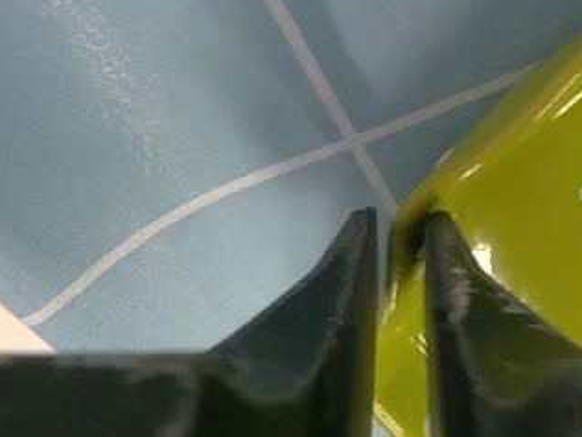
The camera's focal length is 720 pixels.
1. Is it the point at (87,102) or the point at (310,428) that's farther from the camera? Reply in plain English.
Of the point at (87,102) and the point at (310,428), the one with the larger depth is the point at (87,102).
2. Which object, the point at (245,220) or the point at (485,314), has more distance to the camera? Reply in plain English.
When the point at (245,220) and the point at (485,314) are compared by camera distance, the farther is the point at (245,220).
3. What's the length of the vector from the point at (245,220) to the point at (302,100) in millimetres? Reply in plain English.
Straight-line distance, the point at (245,220) to the point at (302,100): 35 mm.
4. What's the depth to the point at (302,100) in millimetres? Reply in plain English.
The point at (302,100) is at a depth of 145 mm.
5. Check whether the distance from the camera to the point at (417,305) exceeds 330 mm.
No.
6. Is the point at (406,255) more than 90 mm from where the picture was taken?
Yes.
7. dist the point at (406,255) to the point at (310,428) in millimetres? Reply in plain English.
Taking depth into account, the point at (406,255) and the point at (310,428) are 95 mm apart.
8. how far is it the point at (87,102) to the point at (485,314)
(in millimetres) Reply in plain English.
The point at (87,102) and the point at (485,314) sit about 93 mm from each other.
